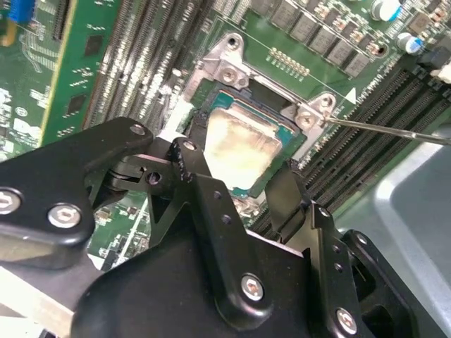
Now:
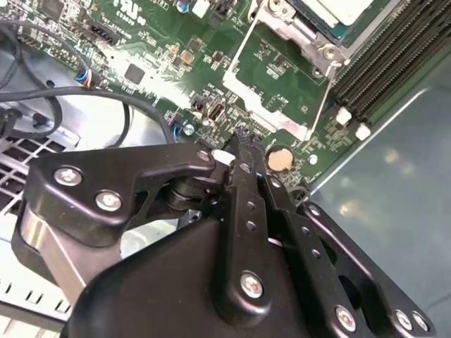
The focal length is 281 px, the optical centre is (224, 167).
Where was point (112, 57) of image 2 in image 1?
hidden
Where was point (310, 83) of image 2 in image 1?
hidden
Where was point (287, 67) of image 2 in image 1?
hidden
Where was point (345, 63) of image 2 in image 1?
[255, 213]
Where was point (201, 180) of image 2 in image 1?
moved
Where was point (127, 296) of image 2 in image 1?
on the gripper
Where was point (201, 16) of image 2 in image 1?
hidden
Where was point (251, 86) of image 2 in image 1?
hidden
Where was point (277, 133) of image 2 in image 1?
hidden
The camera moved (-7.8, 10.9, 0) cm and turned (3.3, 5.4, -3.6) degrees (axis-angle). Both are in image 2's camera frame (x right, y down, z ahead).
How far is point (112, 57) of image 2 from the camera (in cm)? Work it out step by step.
In image 1: hidden, so can't triangulate
Depth ≈ 18.2 cm
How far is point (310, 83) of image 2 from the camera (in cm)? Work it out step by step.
In image 1: hidden, so can't triangulate
Depth ≈ 19.3 cm
